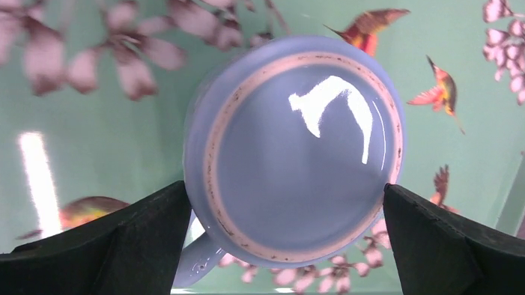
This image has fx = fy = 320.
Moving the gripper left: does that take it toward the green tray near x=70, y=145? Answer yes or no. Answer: yes
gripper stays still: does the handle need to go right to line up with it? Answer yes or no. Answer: yes
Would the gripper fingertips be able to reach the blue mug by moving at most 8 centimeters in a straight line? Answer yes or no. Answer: yes
